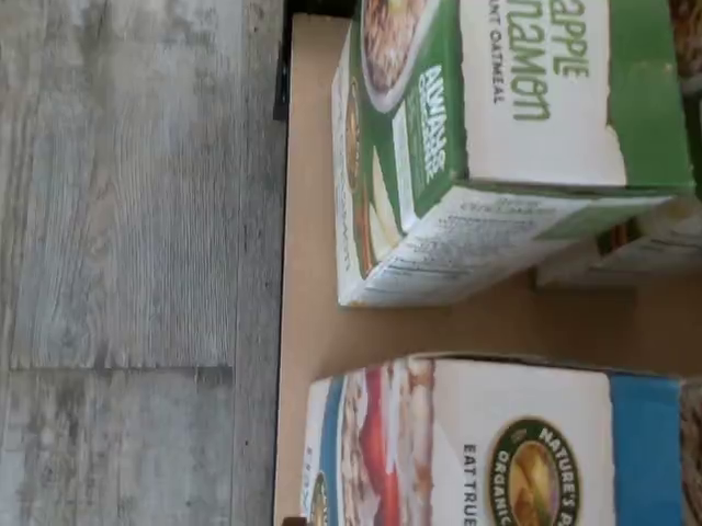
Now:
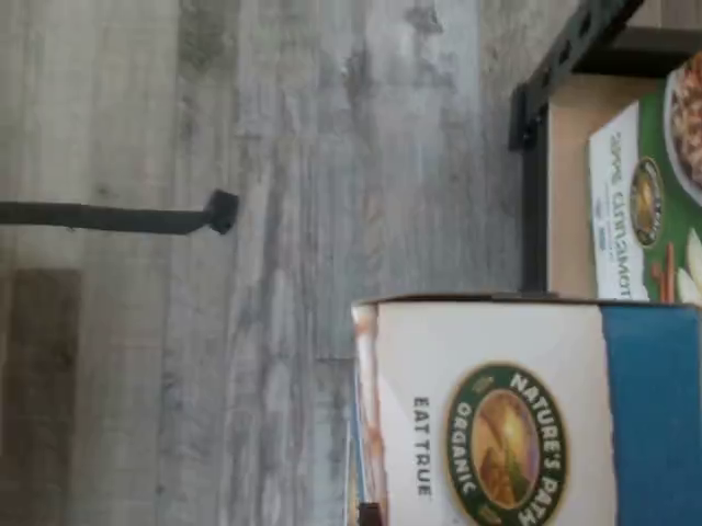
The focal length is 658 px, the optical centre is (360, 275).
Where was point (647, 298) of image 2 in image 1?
[358, 256]
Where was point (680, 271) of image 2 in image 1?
[370, 207]
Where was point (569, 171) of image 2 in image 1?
[312, 126]
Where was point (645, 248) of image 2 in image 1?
[353, 192]
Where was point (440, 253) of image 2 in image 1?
[186, 236]
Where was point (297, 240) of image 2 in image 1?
[1, 216]
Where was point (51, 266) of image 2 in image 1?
out of view
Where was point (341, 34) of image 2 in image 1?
out of view
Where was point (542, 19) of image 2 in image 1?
out of view
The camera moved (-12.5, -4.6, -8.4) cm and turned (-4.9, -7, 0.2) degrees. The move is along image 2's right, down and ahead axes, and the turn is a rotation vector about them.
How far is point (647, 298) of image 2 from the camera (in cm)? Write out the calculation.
Match in image 1: (358, 256)
Lens distortion: small
Without the rotation = (358, 256) rotated by (4.9, 7, -0.2) degrees = (439, 199)
Shift in x = 439 - 647 = -208 px
Pixels from centre = 439 - 360 = 79 px
Depth = (focal length * move right - pixels from centre * move ahead) / shift = (658 * (-12.5) - 79 * (-8.4)) / (-208) = (-8225 - (-663.6)) / (-208) = -7561.4 / (-208) = 36.4 cm
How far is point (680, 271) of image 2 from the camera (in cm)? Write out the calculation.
Match in image 1: (370, 207)
Lens distortion: small
Without the rotation = (370, 207) rotated by (4.9, 7, -0.2) degrees = (451, 148)
Shift in x = 451 - 680 = -229 px
Pixels from centre = 451 - 360 = 91 px
Depth = (focal length * move right - pixels from centre * move ahead) / shift = (658 * (-12.5) - 91 * (-8.4)) / (-229) = (-8225 - (-764.4)) / (-229) = -7460.6 / (-229) = 32.6 cm
